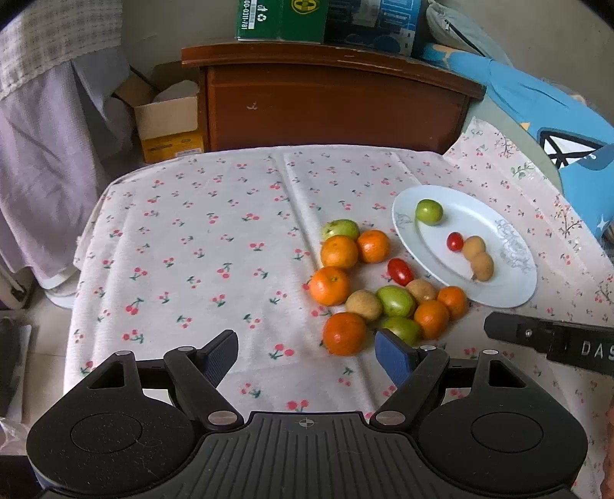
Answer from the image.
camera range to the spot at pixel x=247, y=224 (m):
0.29
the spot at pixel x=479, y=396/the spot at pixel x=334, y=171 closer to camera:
spot at pixel x=479, y=396
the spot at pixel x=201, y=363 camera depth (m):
0.10
